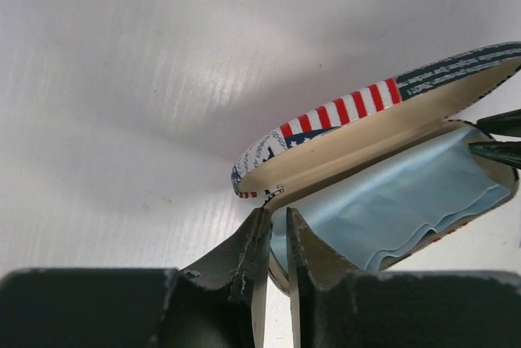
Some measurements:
In gripper-forward terms, how far away is the light blue cloth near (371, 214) from the tips? -> Close to 0.016 meters.
Identify whether the light blue cloth is left or right of the gripper in the image. -> Right, I think.
